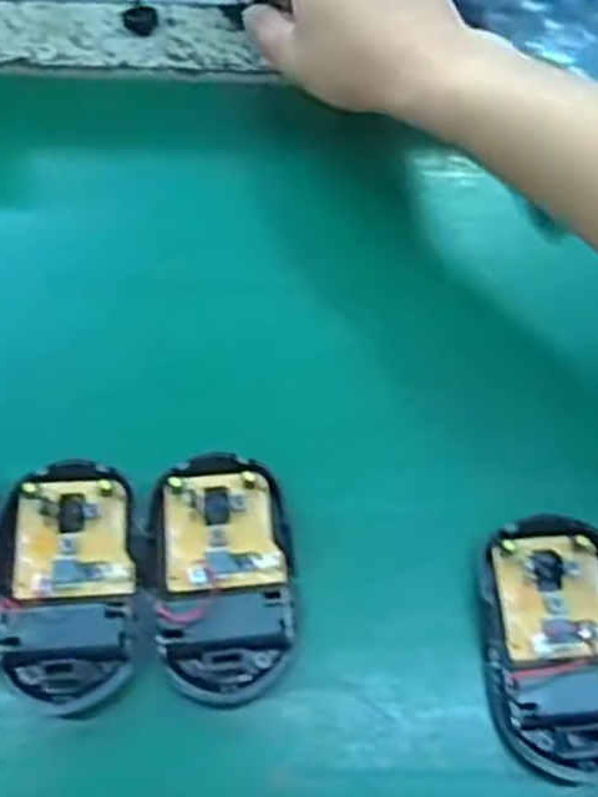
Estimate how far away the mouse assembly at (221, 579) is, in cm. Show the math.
Edges: (213, 453), (230, 708)
Real span ≈ 10.3 cm
Apparent span = √((230 − 213)² + (708 − 453)²) = 256 px
Focal length ≈ 880 px
Distance = focal length × real span ÷ apparent span = 880 × 10.3 ÷ 256 = 35.4 cm
